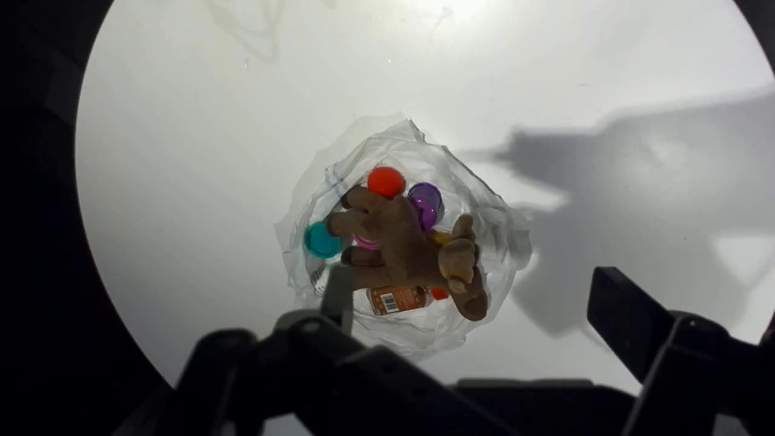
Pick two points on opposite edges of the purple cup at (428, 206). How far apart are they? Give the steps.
Real size ~ 5.5 cm
Edge pixels: (418, 182), (435, 223)
Size in the image = sqrt((435 - 418)**2 + (223 - 182)**2) = 44 px
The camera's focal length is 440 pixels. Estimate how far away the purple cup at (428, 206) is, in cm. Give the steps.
Depth = focal length * real size / size in the image = 440 * 5.5 / 44 = 55.0 cm
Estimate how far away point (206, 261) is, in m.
0.72
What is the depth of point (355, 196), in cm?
55.9
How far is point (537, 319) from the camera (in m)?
0.62
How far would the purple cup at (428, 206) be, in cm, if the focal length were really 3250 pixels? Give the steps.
Depth = focal length * real size / size in the image = 3250 * 5.5 / 44 = 406.2 cm
